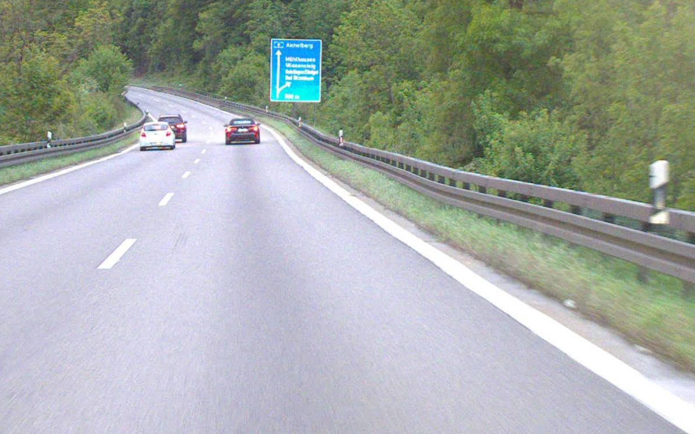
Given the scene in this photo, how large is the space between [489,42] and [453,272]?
53.2 meters

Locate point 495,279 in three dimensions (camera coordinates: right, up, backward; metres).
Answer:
(1.59, -0.67, -21.39)

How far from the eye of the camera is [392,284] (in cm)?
2038

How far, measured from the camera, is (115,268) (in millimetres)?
22356

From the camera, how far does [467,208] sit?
3160 cm

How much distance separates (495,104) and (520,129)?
6347mm

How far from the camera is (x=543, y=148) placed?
212 ft

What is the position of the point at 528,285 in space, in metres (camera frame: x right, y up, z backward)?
(1.89, -0.72, -20.81)

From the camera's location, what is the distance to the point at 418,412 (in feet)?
36.6

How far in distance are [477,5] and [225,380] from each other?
65541 millimetres

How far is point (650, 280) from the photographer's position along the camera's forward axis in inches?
745

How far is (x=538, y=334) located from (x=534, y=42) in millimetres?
58969

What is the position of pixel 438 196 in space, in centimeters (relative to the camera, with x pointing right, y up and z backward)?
(168, 37, -3643)

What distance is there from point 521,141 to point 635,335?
176ft

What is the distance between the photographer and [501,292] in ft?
64.8

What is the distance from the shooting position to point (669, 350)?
1445 cm

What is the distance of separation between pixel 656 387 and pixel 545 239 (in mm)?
10040

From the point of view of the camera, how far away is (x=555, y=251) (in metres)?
21.3
